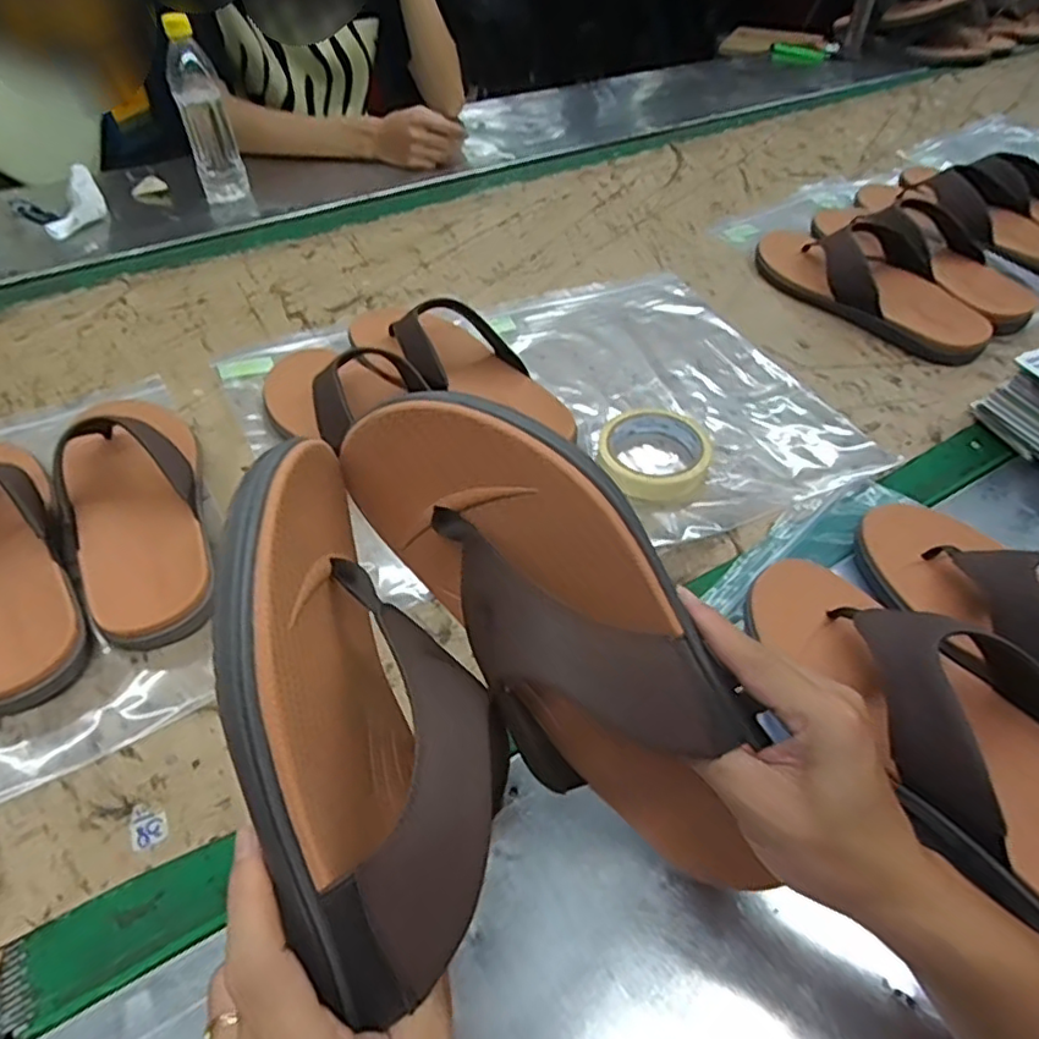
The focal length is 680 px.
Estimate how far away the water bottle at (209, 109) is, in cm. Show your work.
Opposite edges: (170, 12), (233, 204)
Real size ≈ 27.5 cm
Size in the image = √((233 - 170)² + (204 - 12)²) = 202 px
Depth = focal length × real size / size in the image = 680 × 27.5 / 202 = 92.6 cm
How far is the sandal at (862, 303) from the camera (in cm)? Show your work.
Opposite edges: (762, 236), (987, 347)
Real size ≈ 27.9 cm
Size in the image = √((987 - 762)² + (347 - 236)²) = 251 px
Depth = focal length × real size / size in the image = 680 × 27.9 / 251 = 75.6 cm
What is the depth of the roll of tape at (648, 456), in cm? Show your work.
Opposite edges: (597, 456), (712, 456)
Real size ≈ 9.9 cm
Size in the image = 712 - 597 = 115 px
Depth = focal length × real size / size in the image = 680 × 9.9 / 115 = 58.5 cm
